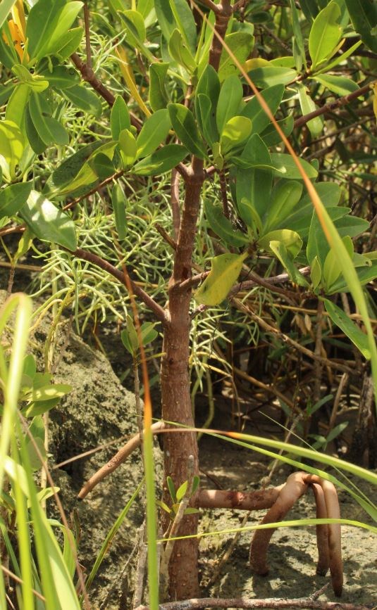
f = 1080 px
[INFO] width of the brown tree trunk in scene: 4 cm.
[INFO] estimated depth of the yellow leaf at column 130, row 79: 156 cm.
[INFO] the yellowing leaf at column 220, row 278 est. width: 3 cm.
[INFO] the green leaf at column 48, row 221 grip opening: 4 cm.
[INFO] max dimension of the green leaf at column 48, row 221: 9 cm.
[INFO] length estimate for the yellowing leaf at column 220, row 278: 8 cm.
